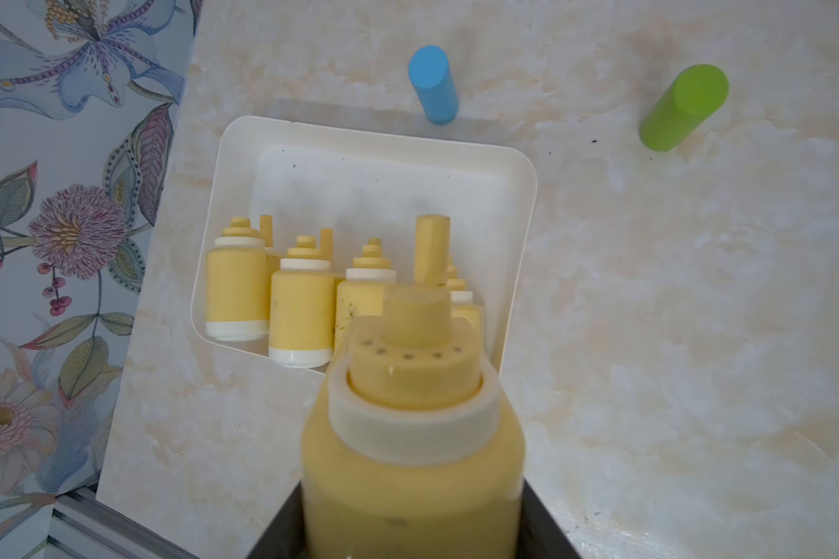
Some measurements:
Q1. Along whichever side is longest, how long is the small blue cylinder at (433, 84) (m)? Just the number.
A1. 0.058

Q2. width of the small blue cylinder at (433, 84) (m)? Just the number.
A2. 0.029

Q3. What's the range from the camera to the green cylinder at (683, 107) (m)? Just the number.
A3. 0.218

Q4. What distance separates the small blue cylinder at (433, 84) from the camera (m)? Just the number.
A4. 0.256

